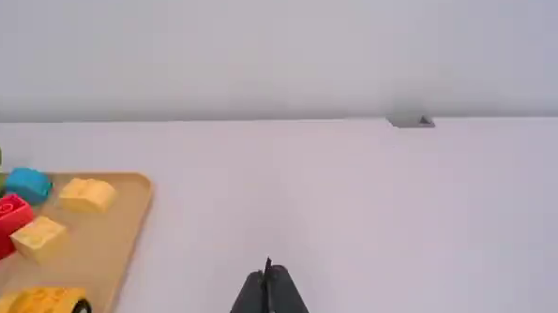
Turn the image a quarter turn counterclockwise. Which of the pale yellow studded block seen at (x=37, y=241) or the blue block seen at (x=27, y=183) would then be further right? The pale yellow studded block
Viewed in portrait after an anticlockwise quarter-turn, does the tray seen at (x=92, y=262) lie toward the top or bottom? Bottom
